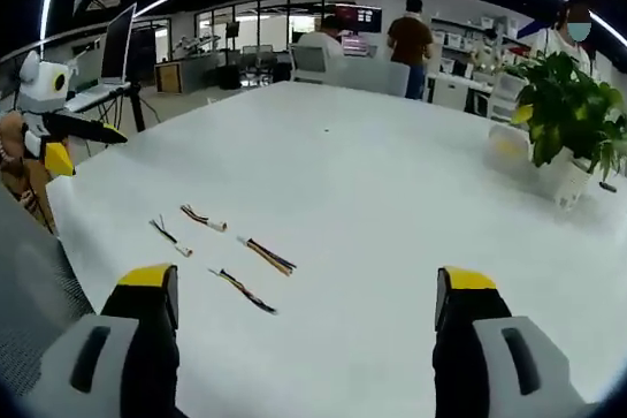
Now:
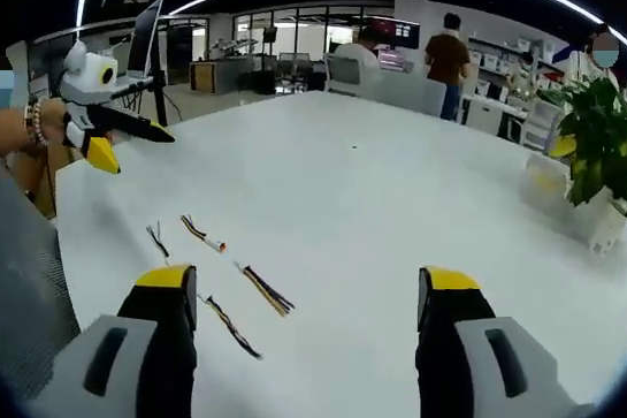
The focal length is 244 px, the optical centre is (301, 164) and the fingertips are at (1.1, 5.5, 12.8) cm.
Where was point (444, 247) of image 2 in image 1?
[421, 214]
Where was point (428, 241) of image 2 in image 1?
[405, 209]
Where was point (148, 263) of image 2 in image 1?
[156, 252]
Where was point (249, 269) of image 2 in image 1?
[252, 241]
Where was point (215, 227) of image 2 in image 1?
[216, 211]
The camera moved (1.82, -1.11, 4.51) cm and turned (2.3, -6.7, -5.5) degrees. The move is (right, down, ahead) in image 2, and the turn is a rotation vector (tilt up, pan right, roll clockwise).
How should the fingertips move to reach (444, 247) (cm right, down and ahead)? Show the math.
Match in image 1: (421, 214)
Lens distortion: too large to triangulate
Depth by eye ≈ 27.1 cm
Right of the camera ≈ 19.0 cm
Down from the camera ≈ 10.9 cm
Offset = (right, down, depth) − fingertips = (19.0, 10.9, 27.1) − (1.1, 5.5, 12.8) = (17.9, 5.4, 14.3) cm
Would closing now pinch that exact spot? no
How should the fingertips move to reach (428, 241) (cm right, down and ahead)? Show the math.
Match in image 1: (405, 209)
Lens distortion: too large to triangulate
Depth by eye ≈ 28.3 cm
Right of the camera ≈ 16.9 cm
Down from the camera ≈ 10.2 cm
Offset = (right, down, depth) − fingertips = (16.9, 10.2, 28.3) − (1.1, 5.5, 12.8) = (15.8, 4.7, 15.5) cm
Would closing now pinch that exact spot? no
